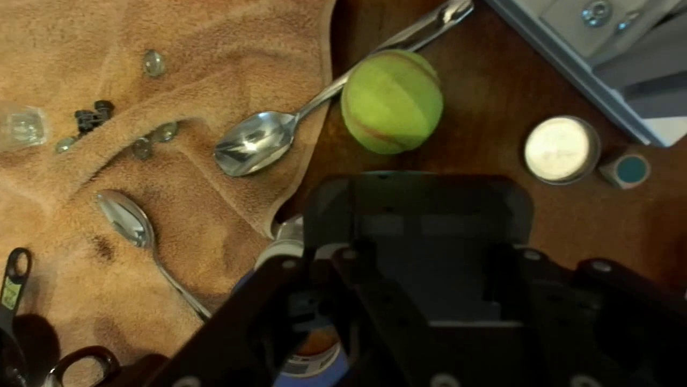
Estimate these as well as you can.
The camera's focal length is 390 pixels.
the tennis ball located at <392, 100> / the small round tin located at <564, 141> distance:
4.9 inches.
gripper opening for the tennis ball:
2.2 inches.
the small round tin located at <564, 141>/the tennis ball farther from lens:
The small round tin.
